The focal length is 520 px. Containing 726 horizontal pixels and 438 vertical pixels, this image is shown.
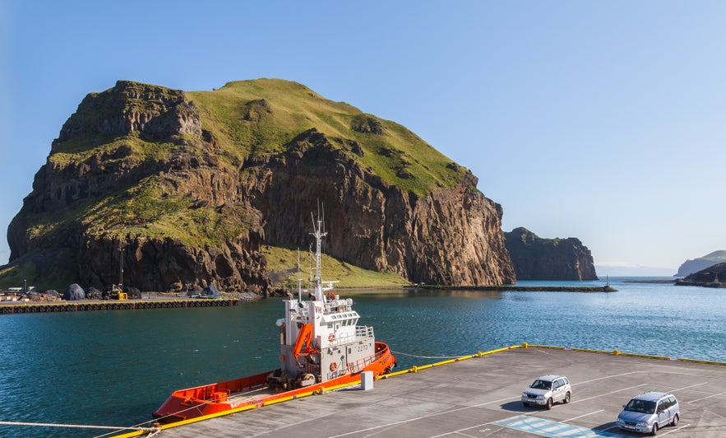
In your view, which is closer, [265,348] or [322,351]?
[322,351]

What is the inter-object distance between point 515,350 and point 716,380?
62.9 ft

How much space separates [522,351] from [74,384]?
44.4 metres

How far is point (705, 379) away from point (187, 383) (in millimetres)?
44120

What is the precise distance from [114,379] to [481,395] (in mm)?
36755

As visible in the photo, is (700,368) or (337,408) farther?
(700,368)

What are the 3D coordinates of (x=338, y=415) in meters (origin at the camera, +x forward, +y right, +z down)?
(30.31, -1.43, 11.38)

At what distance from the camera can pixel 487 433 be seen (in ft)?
88.2

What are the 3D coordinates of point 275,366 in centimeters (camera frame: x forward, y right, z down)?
(5859, -977, 1655)

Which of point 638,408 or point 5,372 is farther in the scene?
point 5,372

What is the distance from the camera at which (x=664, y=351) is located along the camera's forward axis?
6950 centimetres

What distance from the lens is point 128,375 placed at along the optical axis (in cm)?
5378

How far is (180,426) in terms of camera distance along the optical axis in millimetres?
28562

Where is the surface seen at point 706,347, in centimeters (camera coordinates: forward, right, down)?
(7519, 4945, 1840)

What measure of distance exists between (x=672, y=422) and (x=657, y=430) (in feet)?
4.93

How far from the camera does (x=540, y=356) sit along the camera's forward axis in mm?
50688

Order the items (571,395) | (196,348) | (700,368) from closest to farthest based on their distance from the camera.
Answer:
1. (571,395)
2. (700,368)
3. (196,348)

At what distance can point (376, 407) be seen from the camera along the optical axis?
3225 cm

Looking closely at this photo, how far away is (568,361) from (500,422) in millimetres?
22472

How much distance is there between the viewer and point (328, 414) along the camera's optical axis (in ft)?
100

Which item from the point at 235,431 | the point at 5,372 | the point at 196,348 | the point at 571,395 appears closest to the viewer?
the point at 235,431

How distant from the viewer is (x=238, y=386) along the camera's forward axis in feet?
130

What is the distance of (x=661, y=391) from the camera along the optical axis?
3616 centimetres
